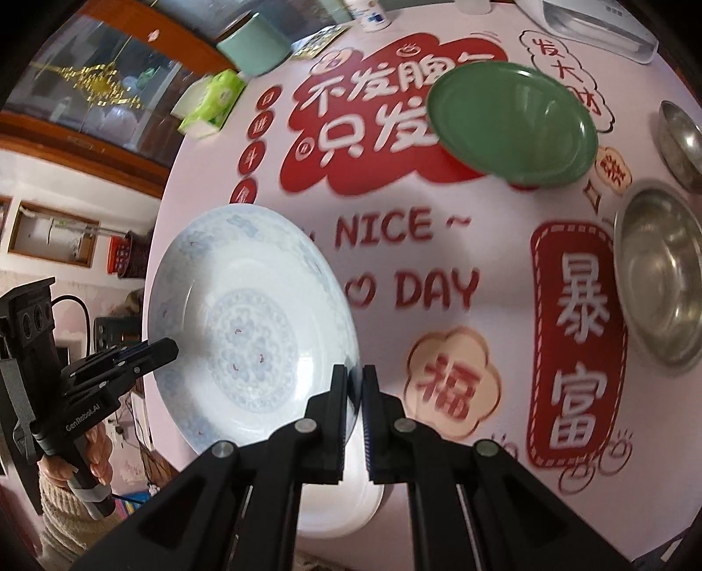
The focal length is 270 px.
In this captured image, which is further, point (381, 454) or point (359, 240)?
point (359, 240)

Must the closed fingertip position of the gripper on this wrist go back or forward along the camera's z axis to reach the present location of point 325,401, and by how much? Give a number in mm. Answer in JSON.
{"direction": "back", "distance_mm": 36}

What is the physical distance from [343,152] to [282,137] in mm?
113

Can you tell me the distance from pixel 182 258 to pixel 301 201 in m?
0.155

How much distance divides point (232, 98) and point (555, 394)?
0.654m

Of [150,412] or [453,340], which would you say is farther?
[150,412]

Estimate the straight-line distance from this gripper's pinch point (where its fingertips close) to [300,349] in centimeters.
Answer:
3.7

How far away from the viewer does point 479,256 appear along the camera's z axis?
0.651 ft

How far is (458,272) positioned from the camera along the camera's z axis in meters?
0.205

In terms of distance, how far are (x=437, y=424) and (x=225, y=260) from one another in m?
0.205

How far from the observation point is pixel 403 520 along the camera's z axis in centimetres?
19.6

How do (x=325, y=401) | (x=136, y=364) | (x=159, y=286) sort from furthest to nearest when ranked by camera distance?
1. (x=159, y=286)
2. (x=136, y=364)
3. (x=325, y=401)

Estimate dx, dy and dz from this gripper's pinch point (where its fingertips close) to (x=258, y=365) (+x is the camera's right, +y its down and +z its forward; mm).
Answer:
(-60, 4, 31)

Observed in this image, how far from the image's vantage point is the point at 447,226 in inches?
8.33

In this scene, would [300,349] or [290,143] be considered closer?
[300,349]

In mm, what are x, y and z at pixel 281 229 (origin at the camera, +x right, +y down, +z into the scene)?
(-36, -37, 130)

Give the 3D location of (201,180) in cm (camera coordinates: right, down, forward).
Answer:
(-26.6, -21.6, 38.5)

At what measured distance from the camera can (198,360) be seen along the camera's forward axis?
178mm

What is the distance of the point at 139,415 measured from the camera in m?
1.118

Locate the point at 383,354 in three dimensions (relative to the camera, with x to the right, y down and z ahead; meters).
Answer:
(0.027, 0.045, 0.225)

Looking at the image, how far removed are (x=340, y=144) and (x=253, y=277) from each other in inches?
7.93

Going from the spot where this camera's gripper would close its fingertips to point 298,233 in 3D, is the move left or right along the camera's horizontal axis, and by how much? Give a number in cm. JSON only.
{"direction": "left", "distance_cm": 2.6}

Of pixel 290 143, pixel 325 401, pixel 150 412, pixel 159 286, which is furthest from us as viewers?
pixel 150 412

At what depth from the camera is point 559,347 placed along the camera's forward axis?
163 mm

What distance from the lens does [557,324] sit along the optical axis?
0.166 m

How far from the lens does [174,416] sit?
0.527 feet

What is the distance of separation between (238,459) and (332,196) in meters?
0.252
